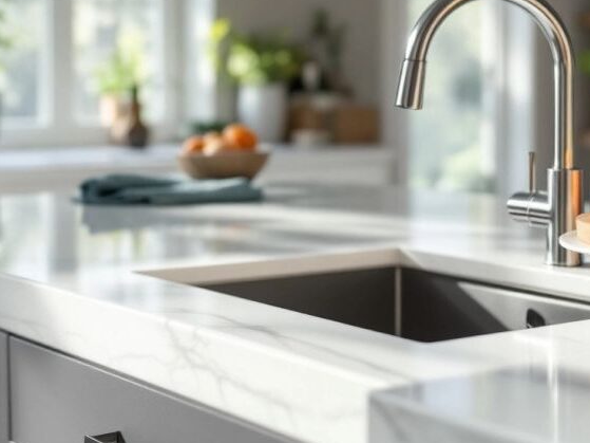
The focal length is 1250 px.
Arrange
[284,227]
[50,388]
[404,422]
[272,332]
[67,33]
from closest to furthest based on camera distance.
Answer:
[404,422] < [272,332] < [50,388] < [284,227] < [67,33]

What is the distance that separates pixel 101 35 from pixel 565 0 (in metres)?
2.01

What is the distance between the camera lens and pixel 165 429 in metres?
1.12

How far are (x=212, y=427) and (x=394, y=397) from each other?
0.85 ft

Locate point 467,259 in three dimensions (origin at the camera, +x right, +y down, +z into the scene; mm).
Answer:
(208, 46, 1509)

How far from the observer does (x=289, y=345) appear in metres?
1.01

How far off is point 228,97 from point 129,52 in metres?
0.45

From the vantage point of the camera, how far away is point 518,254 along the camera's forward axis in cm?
154

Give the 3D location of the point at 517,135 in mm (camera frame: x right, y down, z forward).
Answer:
(970, -373, 5434)

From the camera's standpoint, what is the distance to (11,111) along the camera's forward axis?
4.65 meters

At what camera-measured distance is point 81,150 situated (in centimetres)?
463

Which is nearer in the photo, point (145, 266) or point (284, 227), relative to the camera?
point (145, 266)

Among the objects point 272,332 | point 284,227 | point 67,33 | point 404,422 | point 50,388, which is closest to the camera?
point 404,422

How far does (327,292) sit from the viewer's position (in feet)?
5.16

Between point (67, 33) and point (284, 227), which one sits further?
point (67, 33)

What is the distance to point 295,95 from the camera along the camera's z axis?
5192mm

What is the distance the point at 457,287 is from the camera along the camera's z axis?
1529 mm

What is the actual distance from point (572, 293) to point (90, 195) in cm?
118

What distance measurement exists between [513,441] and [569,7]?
4.87m

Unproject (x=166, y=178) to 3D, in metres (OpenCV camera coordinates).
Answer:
(-0.25, -0.09, 2.46)

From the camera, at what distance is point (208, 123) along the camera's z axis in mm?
4191

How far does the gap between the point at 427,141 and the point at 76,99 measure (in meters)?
1.60
